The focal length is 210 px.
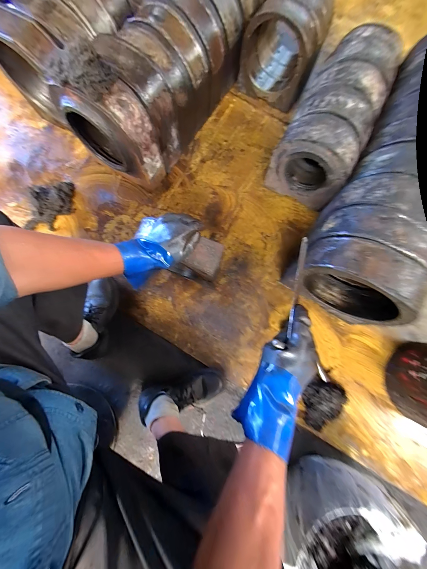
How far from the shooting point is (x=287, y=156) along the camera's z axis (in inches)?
25.39

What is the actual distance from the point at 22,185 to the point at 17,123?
0.300 m

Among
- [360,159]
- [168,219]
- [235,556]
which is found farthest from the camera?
[360,159]

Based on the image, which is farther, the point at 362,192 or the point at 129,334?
the point at 129,334

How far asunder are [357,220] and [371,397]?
1.952ft

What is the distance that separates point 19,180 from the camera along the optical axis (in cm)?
81.3

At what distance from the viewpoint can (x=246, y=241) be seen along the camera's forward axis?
31.15 inches

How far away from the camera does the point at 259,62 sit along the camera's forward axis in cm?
84.7

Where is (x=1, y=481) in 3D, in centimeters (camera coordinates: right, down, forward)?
(-18.2, 16.9, 18.0)

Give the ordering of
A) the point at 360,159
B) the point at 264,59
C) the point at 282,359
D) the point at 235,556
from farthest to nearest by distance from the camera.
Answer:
the point at 264,59, the point at 360,159, the point at 282,359, the point at 235,556

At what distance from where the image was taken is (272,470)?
263 mm

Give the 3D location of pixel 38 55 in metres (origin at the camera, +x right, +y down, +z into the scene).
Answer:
(-0.490, -0.641, 0.588)

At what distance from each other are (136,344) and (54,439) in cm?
43.1

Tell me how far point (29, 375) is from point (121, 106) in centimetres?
64.6

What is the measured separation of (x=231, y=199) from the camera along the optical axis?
0.828m

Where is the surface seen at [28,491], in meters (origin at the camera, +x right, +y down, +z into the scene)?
(-0.163, 0.182, 0.184)

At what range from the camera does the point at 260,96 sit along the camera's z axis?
0.889 metres

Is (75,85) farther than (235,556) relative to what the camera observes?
Yes

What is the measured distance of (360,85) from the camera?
607mm

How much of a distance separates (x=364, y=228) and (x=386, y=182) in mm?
137

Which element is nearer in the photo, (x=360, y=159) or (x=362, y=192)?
(x=362, y=192)

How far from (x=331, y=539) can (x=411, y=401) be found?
43.7 cm

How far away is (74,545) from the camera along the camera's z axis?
306mm
